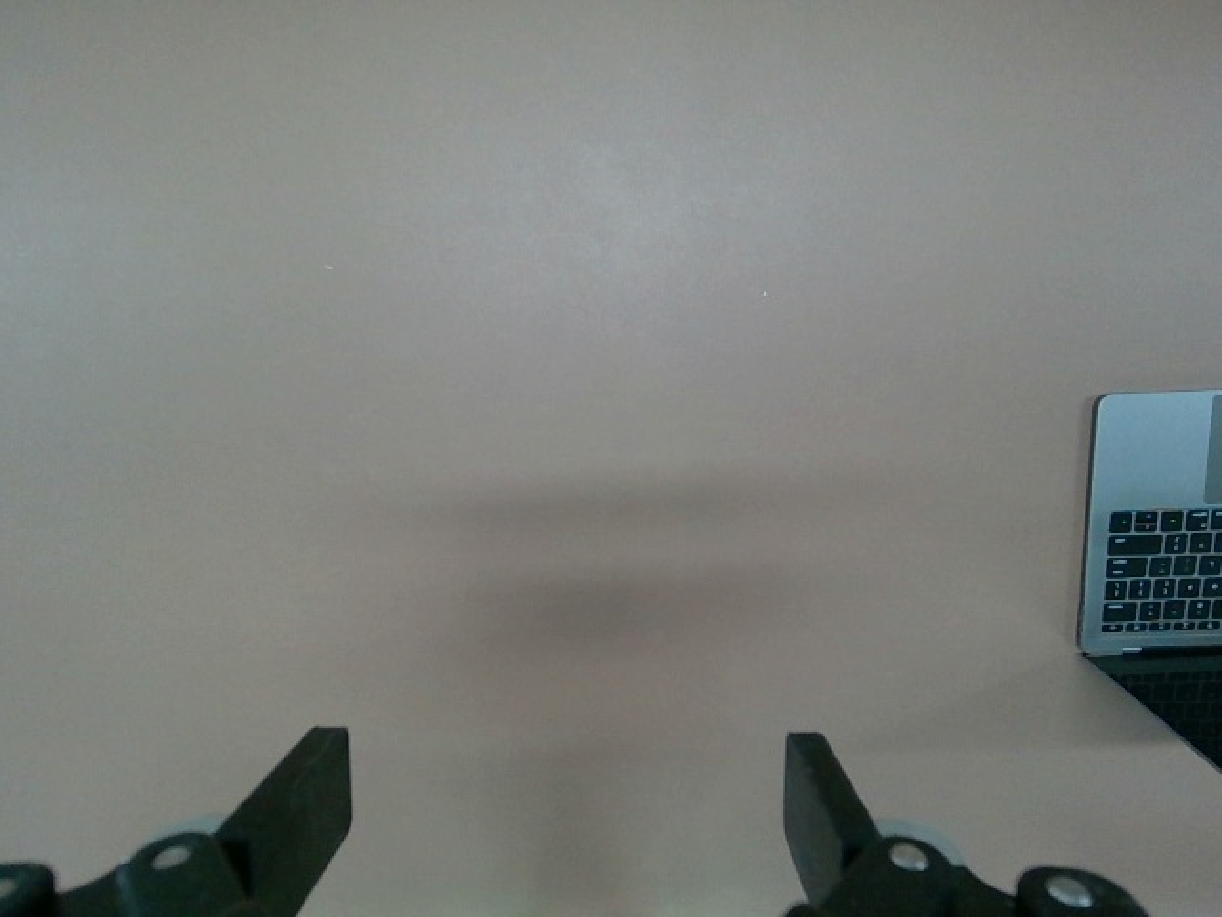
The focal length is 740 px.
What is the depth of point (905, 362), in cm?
55.6
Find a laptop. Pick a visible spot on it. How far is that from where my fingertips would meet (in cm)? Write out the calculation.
Where the fingertips would meet: pixel (570, 746), depth ≈ 16.4 cm
Laptop: pixel (1152, 554), depth ≈ 57.4 cm
Ahead = object depth - fingertip depth = 57.4 - 16.4 = 41.0 cm
Right of the fingertips ≈ 42.9 cm
Down from the fingertips ≈ 0.7 cm
Distance = √(ahead² + right² + down²) = √(41.0² + 42.9² + 0.7²) = 59.3 cm
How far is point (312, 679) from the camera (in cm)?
61.5
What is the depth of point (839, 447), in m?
0.569
